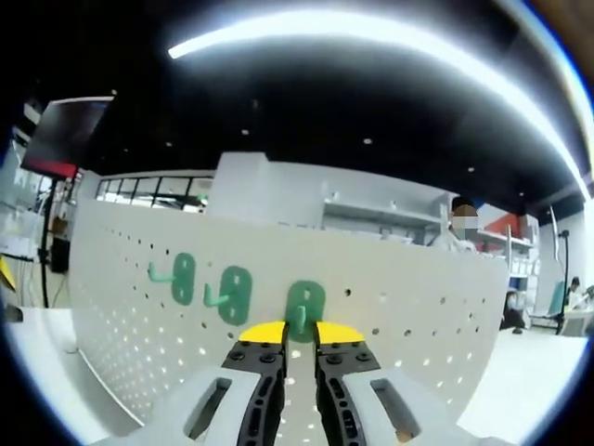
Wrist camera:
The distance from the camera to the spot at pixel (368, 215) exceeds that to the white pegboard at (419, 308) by 6.9 feet.
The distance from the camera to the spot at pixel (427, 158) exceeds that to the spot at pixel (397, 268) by 6.6 feet.
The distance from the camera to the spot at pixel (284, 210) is 8.8 feet.
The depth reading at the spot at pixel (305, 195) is 8.8 feet.
